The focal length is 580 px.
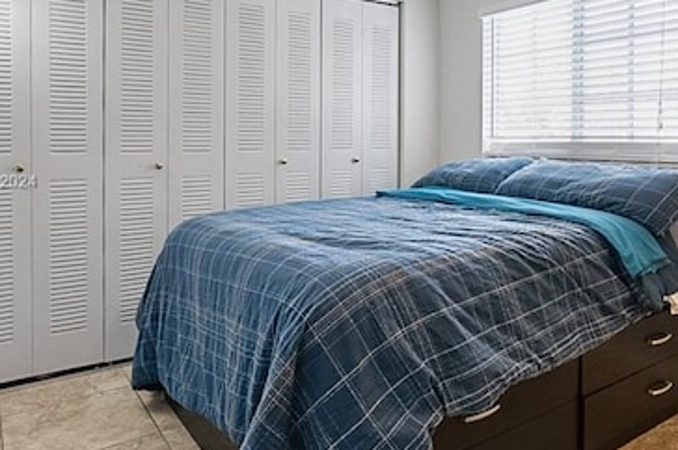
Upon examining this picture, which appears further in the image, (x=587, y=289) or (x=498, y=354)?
(x=587, y=289)

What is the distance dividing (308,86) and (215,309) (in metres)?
1.96

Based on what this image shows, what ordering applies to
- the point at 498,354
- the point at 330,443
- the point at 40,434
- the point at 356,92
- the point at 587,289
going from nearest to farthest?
the point at 330,443, the point at 498,354, the point at 587,289, the point at 40,434, the point at 356,92

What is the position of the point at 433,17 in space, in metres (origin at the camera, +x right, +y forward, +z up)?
(0.68, 4.04, 1.50)

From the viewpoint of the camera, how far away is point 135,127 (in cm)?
308

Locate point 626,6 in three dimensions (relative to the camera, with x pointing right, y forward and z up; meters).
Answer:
(1.48, 2.80, 1.13)

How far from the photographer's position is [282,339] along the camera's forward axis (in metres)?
1.53

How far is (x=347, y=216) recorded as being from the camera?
2501 millimetres

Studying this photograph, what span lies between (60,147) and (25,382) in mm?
1124

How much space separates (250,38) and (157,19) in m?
0.52

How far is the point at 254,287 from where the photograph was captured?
70.2 inches

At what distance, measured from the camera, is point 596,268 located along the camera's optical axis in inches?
79.5

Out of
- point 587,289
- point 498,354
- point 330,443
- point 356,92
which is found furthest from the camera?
point 356,92

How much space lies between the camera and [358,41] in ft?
12.3

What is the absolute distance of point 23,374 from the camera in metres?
2.95

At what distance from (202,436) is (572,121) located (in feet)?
8.02

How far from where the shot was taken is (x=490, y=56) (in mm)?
3679

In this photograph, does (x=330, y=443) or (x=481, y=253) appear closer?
(x=330, y=443)

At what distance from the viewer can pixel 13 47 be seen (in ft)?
9.07

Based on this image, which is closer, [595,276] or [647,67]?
[595,276]

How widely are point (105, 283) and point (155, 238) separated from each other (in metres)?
0.32

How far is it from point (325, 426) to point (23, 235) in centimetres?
210

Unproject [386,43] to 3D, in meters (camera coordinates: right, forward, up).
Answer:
(0.33, 3.88, 1.24)
